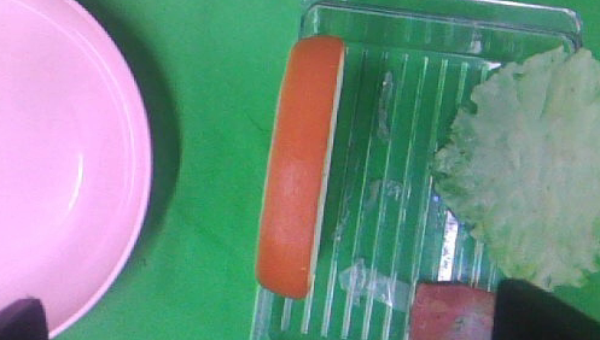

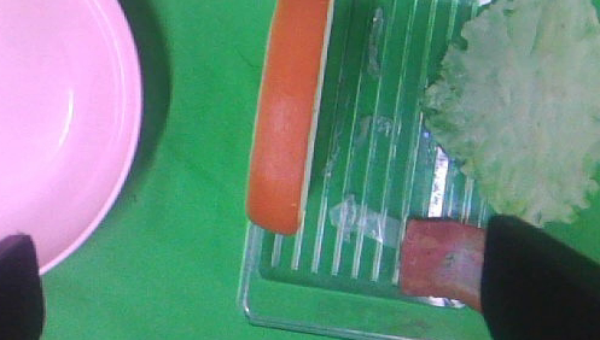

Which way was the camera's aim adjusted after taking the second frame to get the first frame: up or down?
up

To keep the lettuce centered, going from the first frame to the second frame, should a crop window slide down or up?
up

